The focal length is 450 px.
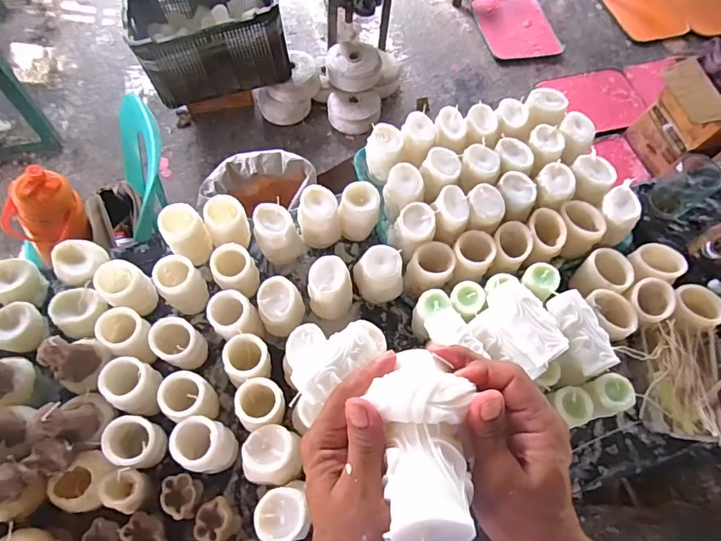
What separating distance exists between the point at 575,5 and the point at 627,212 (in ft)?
6.266

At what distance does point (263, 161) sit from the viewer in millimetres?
1076

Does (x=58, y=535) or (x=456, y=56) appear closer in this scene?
(x=58, y=535)

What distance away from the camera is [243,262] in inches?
26.82

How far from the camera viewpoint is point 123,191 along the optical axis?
1075 millimetres

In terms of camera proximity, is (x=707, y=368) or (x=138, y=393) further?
(x=707, y=368)

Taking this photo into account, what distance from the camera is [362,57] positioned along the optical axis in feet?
5.589

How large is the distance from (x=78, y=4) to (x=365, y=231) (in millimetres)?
2221

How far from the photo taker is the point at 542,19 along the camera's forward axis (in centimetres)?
204.0

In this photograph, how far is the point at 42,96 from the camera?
6.022 feet

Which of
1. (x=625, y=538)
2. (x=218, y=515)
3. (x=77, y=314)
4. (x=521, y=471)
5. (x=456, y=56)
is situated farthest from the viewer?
(x=456, y=56)

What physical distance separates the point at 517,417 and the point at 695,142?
5.422 feet

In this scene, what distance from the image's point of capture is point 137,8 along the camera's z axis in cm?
151.2

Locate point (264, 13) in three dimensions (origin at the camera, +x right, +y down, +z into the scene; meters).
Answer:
(-0.310, -0.827, 1.466)

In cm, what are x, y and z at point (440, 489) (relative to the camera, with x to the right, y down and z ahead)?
(4.7, 12.9, 26.7)

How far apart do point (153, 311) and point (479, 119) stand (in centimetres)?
64.6

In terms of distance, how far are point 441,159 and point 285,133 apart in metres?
1.150

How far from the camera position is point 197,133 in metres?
1.786

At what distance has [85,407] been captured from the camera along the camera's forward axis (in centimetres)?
59.7

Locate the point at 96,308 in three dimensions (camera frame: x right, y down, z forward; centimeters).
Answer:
(-39.1, 5.6, 66.8)

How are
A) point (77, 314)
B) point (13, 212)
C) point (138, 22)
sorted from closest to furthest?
point (77, 314)
point (13, 212)
point (138, 22)

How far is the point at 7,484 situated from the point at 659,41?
260.7 cm

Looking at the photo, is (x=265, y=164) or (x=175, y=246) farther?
(x=265, y=164)
